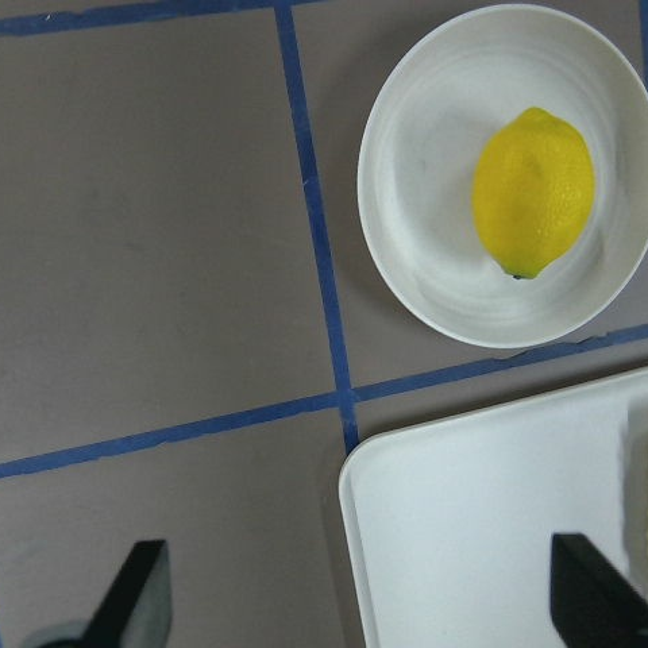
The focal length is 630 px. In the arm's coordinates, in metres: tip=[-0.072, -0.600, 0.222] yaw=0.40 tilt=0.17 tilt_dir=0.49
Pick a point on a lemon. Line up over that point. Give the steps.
Lemon: at (532, 188)
Spot straight below the gripper: (264, 384)
Error right in the image ≈ 0.139 m
Error up in the image ≈ 0.111 m
Image right, in the arm's axes = (cos(yaw), sin(yaw)) = (cos(0.40), sin(0.40)) = (0.921, 0.389)
Image up, in the arm's axes = (-sin(yaw), cos(yaw)) = (-0.389, 0.921)
Move = error right × image right + error up × image up = 0.139 × (0.921, 0.389) + 0.111 × (-0.389, 0.921) = (0.085, 0.156) m
Target = tip + move = (-0.072, -0.600) + (0.085, 0.156) = (0.013, -0.444) m
Length of the move = √(0.085² + 0.156²) = 0.178 m
Lined up to begin with (within 0.02 m)? 0.178 ≥ 0.02, so no
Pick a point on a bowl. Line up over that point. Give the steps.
Bowl: at (497, 61)
Spot straight below the gripper: (264, 384)
Error right in the image ≈ 0.145 m
Error up in the image ≈ 0.193 m
Image right, in the arm's axes = (cos(yaw), sin(yaw)) = (cos(0.40), sin(0.40)) = (0.921, 0.389)
Image up, in the arm's axes = (-sin(yaw), cos(yaw)) = (-0.389, 0.921)
Move = error right × image right + error up × image up = 0.145 × (0.921, 0.389) + 0.193 × (-0.389, 0.921) = (0.058, 0.234) m
Target = tip + move = (-0.072, -0.600) + (0.058, 0.234) = (-0.014, -0.366) m
Length of the move = √(0.058² + 0.234²) = 0.241 m
Lined up to begin with (within 0.02 m)? 0.241 ≥ 0.02, so no
